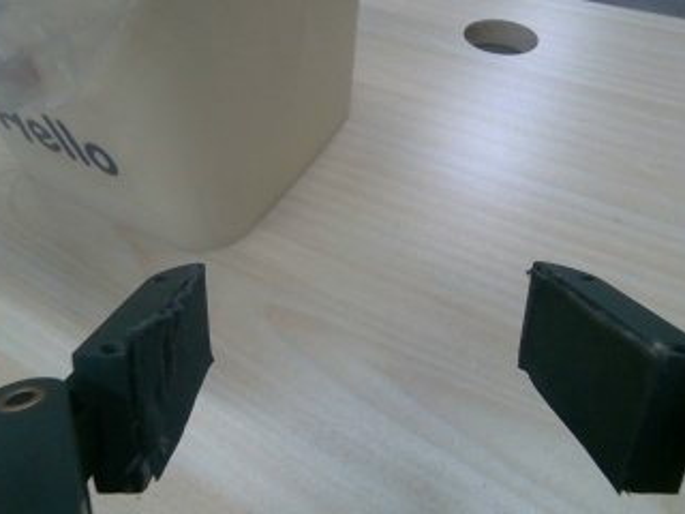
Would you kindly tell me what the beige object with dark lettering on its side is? It looks like a plastic bin or storage container.
The surface at 9,264 further away than the surface at 309,480? Yes
Which one's nearer, the surface at 433,262 or the surface at 200,405? The surface at 200,405, it seems.
From the camera's point of view, is the surface at 99,31 or the bin near 223,118 farther away? My answer is the bin near 223,118.
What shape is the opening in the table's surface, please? Round
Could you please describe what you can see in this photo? The view looks down at a pale surface with a wood-grain pattern and a round hole near the top right. A beige container with dark lettering stands at the upper left, with some clear plastic at its top. Two dark gripper fingers reach in from the lower left and right, with nothing held between them.
camera to the surface at 191,223 distance pls Around 0.188 m.
